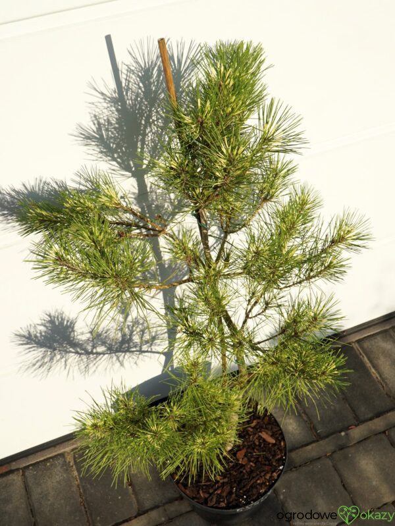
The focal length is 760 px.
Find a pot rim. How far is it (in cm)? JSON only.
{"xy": [244, 507], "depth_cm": 144.0}
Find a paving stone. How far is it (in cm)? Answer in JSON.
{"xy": [364, 388], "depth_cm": 173.2}
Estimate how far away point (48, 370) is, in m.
1.542
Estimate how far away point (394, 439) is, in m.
1.644
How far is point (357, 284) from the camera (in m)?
1.733
